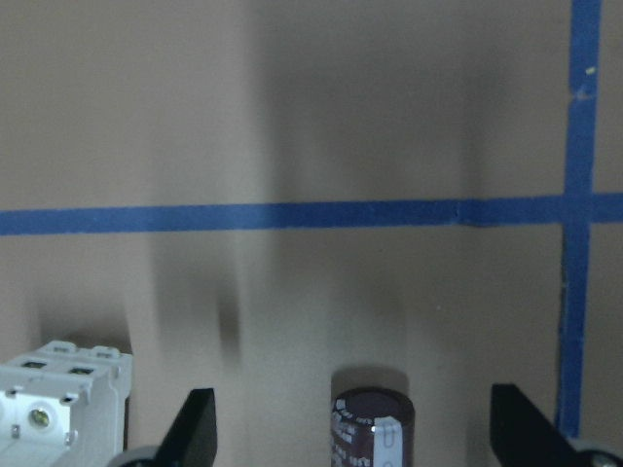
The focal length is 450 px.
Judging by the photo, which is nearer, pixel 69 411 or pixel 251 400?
pixel 69 411

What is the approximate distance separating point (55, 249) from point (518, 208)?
178 millimetres

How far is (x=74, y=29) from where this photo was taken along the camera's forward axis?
0.547 ft

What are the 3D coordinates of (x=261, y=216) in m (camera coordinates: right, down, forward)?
(-0.021, -0.006, 0.171)

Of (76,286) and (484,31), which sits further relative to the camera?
(76,286)

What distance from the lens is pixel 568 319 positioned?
169 mm

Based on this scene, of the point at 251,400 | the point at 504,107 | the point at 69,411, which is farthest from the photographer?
the point at 251,400

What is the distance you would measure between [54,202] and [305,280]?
0.103 m

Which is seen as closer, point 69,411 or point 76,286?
point 69,411

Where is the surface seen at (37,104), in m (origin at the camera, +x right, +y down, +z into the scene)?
(-0.106, -0.049, 0.171)

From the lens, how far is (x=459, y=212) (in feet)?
0.546

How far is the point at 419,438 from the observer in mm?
179

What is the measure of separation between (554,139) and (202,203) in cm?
13.1

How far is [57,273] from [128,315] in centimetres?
3.3

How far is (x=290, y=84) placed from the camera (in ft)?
0.539

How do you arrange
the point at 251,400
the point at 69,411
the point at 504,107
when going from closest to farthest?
1. the point at 69,411
2. the point at 504,107
3. the point at 251,400

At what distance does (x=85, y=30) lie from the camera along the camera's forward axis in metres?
0.167

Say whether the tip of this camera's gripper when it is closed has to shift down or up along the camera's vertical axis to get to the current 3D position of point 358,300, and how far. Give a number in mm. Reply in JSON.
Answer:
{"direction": "up", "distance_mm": 33}

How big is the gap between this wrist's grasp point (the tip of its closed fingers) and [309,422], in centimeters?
3.1

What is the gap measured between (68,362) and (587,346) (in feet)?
0.635

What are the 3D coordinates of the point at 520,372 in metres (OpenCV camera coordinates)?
(0.079, 0.054, 0.173)

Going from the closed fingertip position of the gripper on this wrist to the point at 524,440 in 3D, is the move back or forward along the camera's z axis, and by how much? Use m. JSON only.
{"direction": "back", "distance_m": 0.038}

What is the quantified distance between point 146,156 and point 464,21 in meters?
0.126

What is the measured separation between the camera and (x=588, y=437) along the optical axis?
0.573ft

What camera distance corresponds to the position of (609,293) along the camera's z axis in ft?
0.548

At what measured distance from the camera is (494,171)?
0.164 metres

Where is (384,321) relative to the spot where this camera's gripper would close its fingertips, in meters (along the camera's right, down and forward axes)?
(0.015, -0.024, 0.013)
